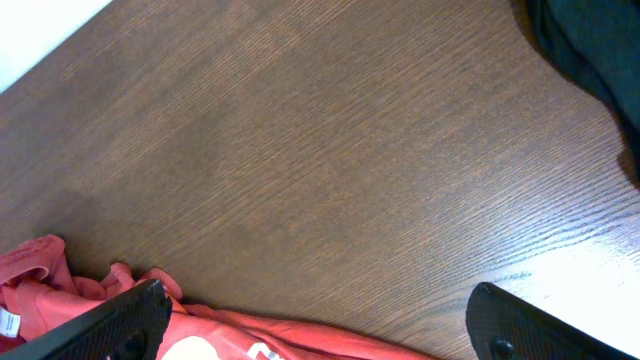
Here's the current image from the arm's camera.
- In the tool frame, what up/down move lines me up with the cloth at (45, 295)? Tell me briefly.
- Go 14.2 cm down.
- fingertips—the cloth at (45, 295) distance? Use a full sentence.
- From the end effector fingertips to the cloth at (45, 295) it is 31.5 cm.
